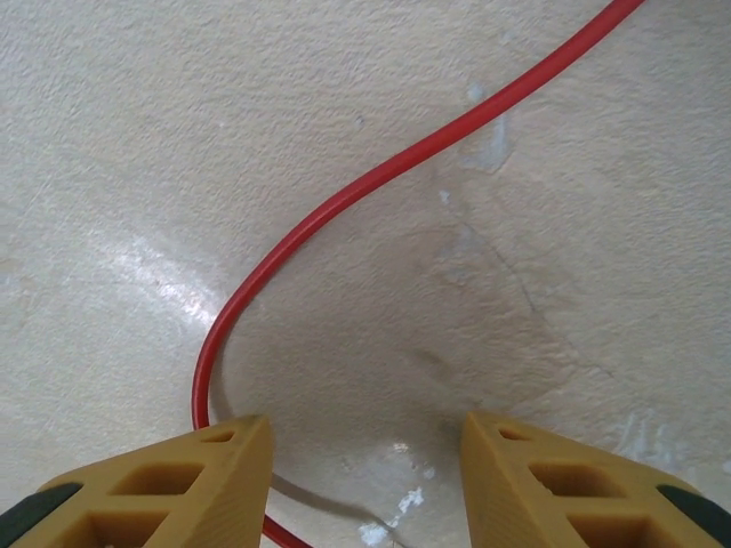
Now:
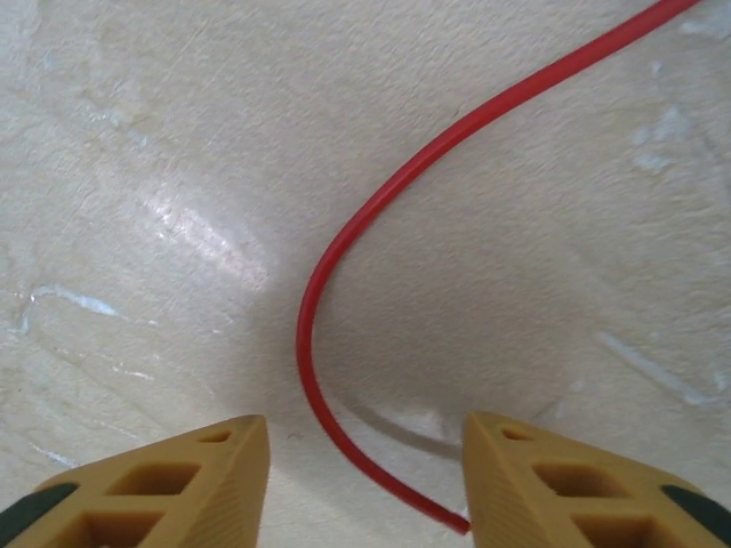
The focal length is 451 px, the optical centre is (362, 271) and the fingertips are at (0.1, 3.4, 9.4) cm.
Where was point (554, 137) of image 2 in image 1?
[369, 259]
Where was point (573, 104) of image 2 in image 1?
[381, 229]
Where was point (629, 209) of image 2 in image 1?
[445, 316]
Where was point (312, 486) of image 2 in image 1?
out of view
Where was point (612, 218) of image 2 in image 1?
[432, 324]
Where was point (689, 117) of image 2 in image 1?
[480, 235]
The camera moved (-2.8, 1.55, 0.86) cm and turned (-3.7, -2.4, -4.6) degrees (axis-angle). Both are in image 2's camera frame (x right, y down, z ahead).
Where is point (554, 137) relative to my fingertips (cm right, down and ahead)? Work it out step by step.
Match in image 1: (369, 259)
Lens distortion: small
Corrected for the turn = (369, 259) rotated by (3.7, 2.4, 4.6) degrees = (390, 231)
Parallax in x = 390 − 554 = -164 px
Pixels from centre = 390 − 362 = 28 px
Depth = (focal length × move right − pixels from centre × move ahead) ÷ parallax = (451 × (-2.8) − 28 × 0.86) ÷ (-164) = (-1262.8 − 24.08) ÷ (-164) = -1286.88 ÷ (-164) = 7.8 cm
Right of the camera = (x − centre x) × depth ÷ focal length = (554 − 362) × 7.8 ÷ 451 = 3.3 cm
Down from the camera = (y − centre y) × depth ÷ focal length = (137 − 271) × 7.8 ÷ 451 = -2.3 cm
Offset = (right, down, depth) − fingertips = (3.3, -2.3, 7.8) − (0.1, 3.4, 9.4) = (3.2, -5.7, -1.6) cm
Is that point where the fingertips would close? no
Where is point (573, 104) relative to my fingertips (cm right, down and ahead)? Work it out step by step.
Match in image 1: (381, 229)
Lens distortion: small
Corrected for the turn = (381, 229) rotated by (3.7, 2.4, 4.6) degrees = (405, 202)
Parallax in x = 405 − 573 = -168 px
Pixels from centre = 405 − 362 = 43 px
Depth = (focal length × move right − pixels from centre × move ahead) ÷ parallax = (451 × (-2.8) − 43 × 0.86) ÷ (-168) = (-1262.8 − 36.98) ÷ (-168) = -1299.78 ÷ (-168) = 7.7 cm
Right of the camera = (x − centre x) × depth ÷ focal length = (573 − 362) × 7.7 ÷ 451 = 3.6 cm
Down from the camera = (y − centre y) × depth ÷ focal length = (104 − 271) × 7.7 ÷ 451 = -2.9 cm
Offset = (right, down, depth) − fingertips = (3.6, -2.9, 7.7) − (0.1, 3.4, 9.4) = (3.5, -6.3, -1.7) cm
Is that point where the fingertips would close? no
